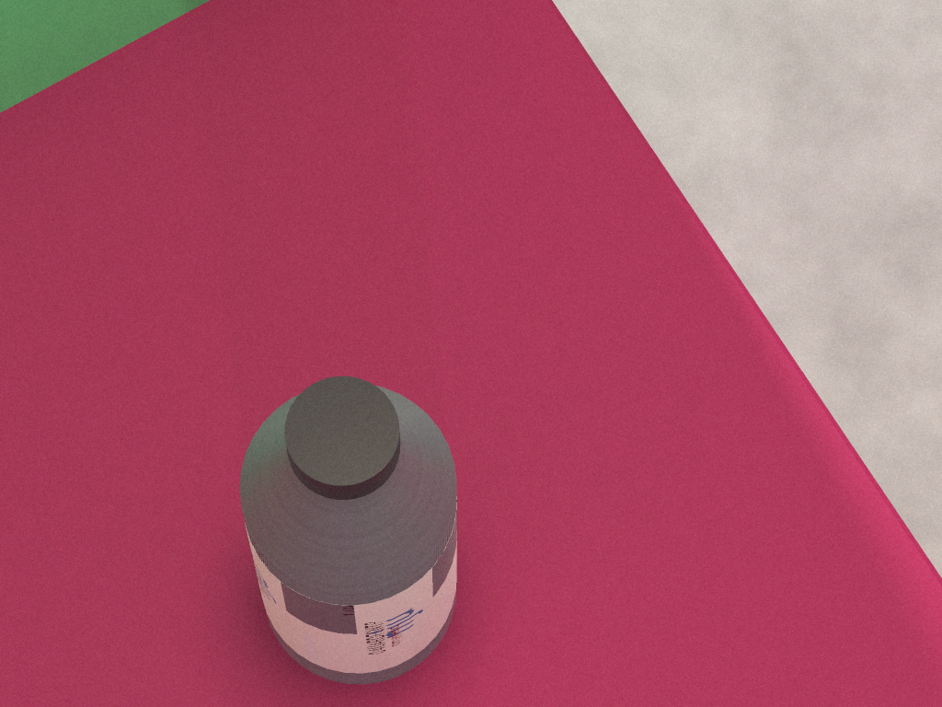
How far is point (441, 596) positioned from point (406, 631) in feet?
0.047

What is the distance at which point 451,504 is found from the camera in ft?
2.780

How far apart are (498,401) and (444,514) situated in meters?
0.136

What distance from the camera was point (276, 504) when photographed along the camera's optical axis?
2.729 feet

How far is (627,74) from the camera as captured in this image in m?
1.676

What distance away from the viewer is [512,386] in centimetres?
97.9

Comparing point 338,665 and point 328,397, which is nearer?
point 328,397

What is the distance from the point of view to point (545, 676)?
0.948 m

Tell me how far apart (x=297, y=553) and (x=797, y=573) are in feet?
0.634

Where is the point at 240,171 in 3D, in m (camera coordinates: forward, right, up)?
(1.002, -0.075, 0.059)

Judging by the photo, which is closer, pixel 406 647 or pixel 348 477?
pixel 348 477

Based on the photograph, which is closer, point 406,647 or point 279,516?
point 279,516

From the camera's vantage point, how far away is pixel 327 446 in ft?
2.634

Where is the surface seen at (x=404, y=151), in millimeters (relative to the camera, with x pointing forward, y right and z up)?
(1005, -22, 66)

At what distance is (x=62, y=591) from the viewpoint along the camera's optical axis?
3.136ft

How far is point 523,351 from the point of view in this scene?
983 mm

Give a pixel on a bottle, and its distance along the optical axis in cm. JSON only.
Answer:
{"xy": [352, 529], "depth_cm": 82.5}

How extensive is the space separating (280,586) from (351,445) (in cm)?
7.8
